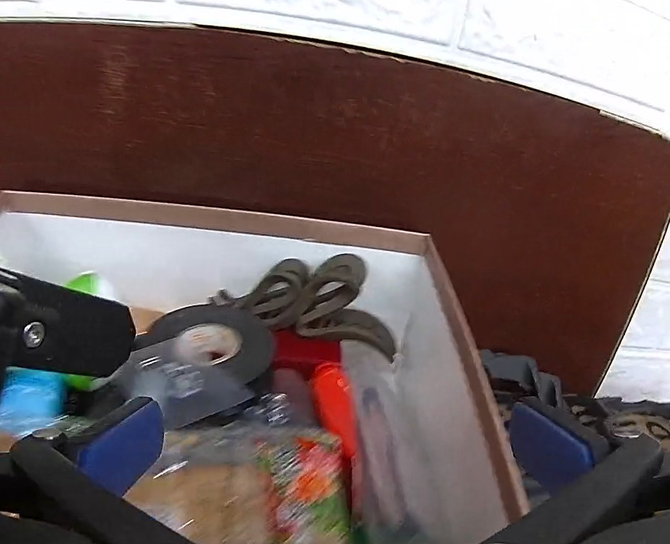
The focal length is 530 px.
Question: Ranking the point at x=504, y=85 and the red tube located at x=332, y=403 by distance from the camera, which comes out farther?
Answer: The point at x=504, y=85 is further.

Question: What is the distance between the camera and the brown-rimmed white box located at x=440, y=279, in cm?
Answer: Roughly 30.9 cm from the viewpoint.

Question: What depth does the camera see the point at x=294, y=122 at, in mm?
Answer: Its depth is about 328 mm.

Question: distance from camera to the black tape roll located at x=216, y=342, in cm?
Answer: That's 29.1 cm.

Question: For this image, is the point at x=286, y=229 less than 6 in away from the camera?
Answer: No.

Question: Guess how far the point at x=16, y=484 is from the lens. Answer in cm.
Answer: 7.3 cm.

